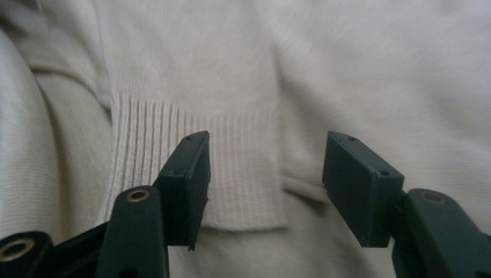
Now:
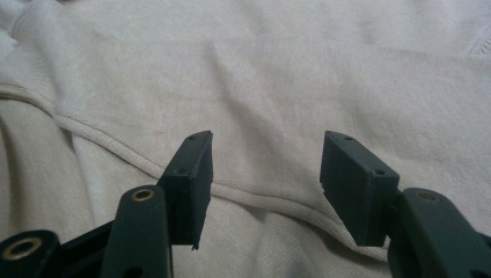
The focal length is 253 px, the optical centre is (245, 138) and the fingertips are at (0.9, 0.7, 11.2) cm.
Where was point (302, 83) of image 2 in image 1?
[368, 61]
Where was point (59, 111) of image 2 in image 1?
[102, 89]
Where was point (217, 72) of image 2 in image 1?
[271, 43]
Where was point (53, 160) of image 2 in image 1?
[97, 138]
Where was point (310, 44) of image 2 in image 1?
[375, 14]
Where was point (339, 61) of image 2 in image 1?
[413, 35]
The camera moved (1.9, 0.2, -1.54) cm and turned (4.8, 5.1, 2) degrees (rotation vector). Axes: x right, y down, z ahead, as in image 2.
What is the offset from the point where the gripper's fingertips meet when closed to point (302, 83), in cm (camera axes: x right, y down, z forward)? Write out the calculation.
Match in image 1: (368, 61)
Lens distortion: small
With the camera's turn undone = (368, 61) rotated by (-4.8, -5.1, -2) degrees = (337, 82)
Parallax in x = 337 - 302 = 35 px
Pixels from centre = 337 - 245 = 92 px
Depth = (focal length * move right - pixels from centre * move ahead) / parallax = (253 * 1.9 - 92 * (-1.54)) / 35 = (480.7 - (-141.68)) / 35 = 622.38 / 35 = 17.8 cm
Right of the camera = (x - centre x) * depth / focal length = (302 - 245) * 17.8 / 253 = 4.0 cm
Down from the camera = (y - centre y) * depth / focal length = (83 - 138) * 17.8 / 253 = -3.9 cm
From the fingertips = (right, down, depth) - fingertips = (4.0, -3.9, 17.8) - (0.9, 0.7, 11.2) = (3.1, -4.6, 6.6) cm
Between the fingers? no
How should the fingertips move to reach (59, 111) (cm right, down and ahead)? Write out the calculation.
Match in image 1: (102, 89)
Lens distortion: small, but the parallax is too slight for a reliable depth
Estimated depth: about 15.8 cm
Right of the camera = (x - centre x) * depth / focal length = (59 - 245) * 15.8 / 253 = -11.6 cm
Down from the camera = (y - centre y) * depth / focal length = (111 - 138) * 15.8 / 253 = -1.7 cm
From the fingertips = (right, down, depth) - fingertips = (-11.6, -1.7, 15.8) - (0.9, 0.7, 11.2) = (-12.5, -2.4, 4.6) cm
Between the fingers? no
